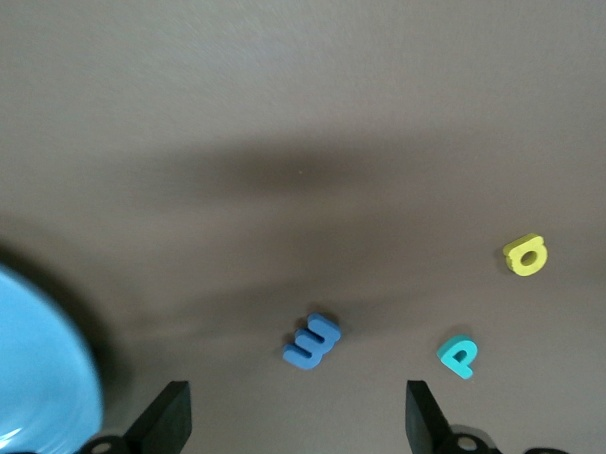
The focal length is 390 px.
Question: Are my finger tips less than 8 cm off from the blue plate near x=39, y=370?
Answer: No

